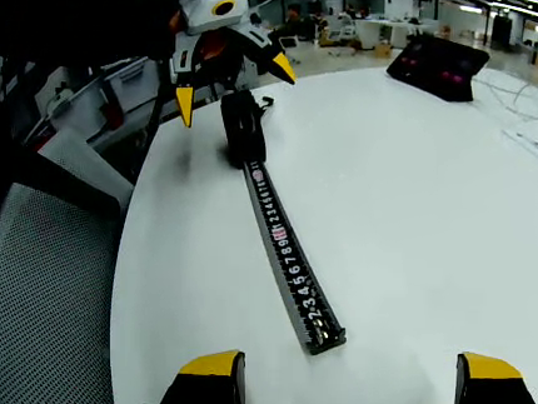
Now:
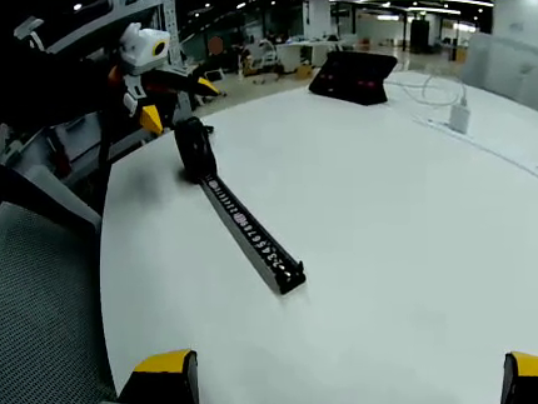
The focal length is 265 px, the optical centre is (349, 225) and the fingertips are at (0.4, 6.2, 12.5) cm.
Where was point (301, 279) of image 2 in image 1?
[339, 342]
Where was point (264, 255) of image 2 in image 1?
[299, 299]
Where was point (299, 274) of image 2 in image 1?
[338, 338]
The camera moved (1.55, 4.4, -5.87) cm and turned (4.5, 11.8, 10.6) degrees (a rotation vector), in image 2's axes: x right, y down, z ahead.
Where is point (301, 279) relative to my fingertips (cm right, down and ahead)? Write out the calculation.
Match in image 1: (339, 342)
Lens distortion: small
Corrected for the turn = (339, 342) rotated by (-4.5, -11.8, -10.6) degrees = (307, 376)
Shift in y = 376 - 279 = 97 px
Pixels from centre = 376 - 225 = 151 px
Depth = (focal length × move down - pixels from centre × move ahead) / shift = (265 × 4.4 - 151 × (-5.87)) / 97 = (1166 - (-886.37)) / 97 = 2052.37 / 97 = 21.2 cm
Right of the camera = (x - centre x) × depth / focal length = (301 - 349) × 21.2 / 265 = -3.8 cm
Down from the camera = (y - centre y) × depth / focal length = (279 - 225) × 21.2 / 265 = 4.3 cm
From the fingertips = (right, down, depth) - fingertips = (-3.8, 4.3, 21.2) - (0.4, 6.2, 12.5) = (-4.2, -1.9, 8.7) cm
Is that point where the fingertips would close? no
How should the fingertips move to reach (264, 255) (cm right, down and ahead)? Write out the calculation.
Match in image 1: (299, 299)
Lens distortion: small
Corrected for the turn = (299, 299) rotated by (-4.5, -11.8, -10.6) degrees = (256, 341)
Shift in y = 341 - 255 = 86 px
Pixels from centre = 341 - 225 = 116 px
Depth = (focal length × move down - pixels from centre × move ahead) / shift = (265 × 4.4 - 116 × (-5.87)) / 86 = (1166 - (-680.92)) / 86 = 1846.92 / 86 = 21.5 cm
Right of the camera ≈ -7.2 cm
Down from the camera ≈ 2.6 cm
From the fingertips = (right, down, depth) - fingertips = (-7.2, 2.6, 21.5) - (0.4, 6.2, 12.5) = (-7.6, -3.6, 9.0) cm
Is that point where the fingertips would close? no
